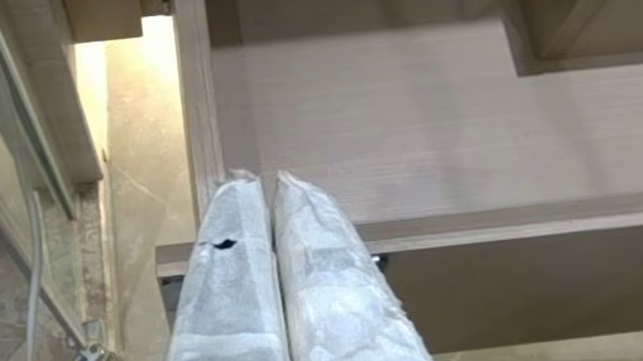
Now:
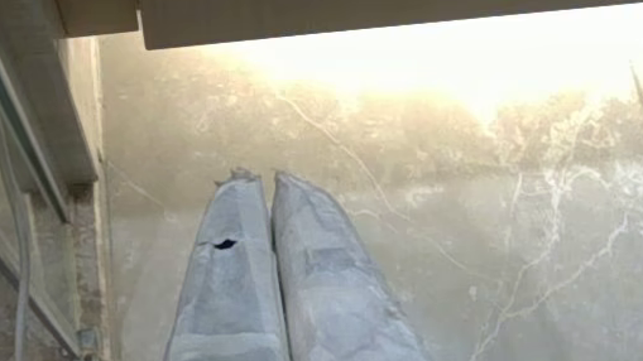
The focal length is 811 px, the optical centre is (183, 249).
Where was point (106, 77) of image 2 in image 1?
[111, 81]
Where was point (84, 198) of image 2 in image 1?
[89, 196]
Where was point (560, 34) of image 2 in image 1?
hidden
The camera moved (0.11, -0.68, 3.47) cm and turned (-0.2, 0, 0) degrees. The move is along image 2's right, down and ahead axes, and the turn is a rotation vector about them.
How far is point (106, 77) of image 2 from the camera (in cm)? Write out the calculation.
In image 1: (111, 81)
Lens distortion: small
Corrected for the turn = (111, 81) rotated by (0.2, 0, 0) degrees = (111, 78)
Parallax in x = 111 - 106 = 5 px, too small to triangulate
Depth by eye ~ 86.7 cm
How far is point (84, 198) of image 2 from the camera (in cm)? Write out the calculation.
In image 1: (89, 196)
Lens distortion: small
Corrected for the turn = (89, 196) rotated by (0.2, 0, 0) degrees = (89, 193)
Parallax in x = 89 - 84 = 5 px, too small to triangulate
Depth by eye ~ 77.6 cm
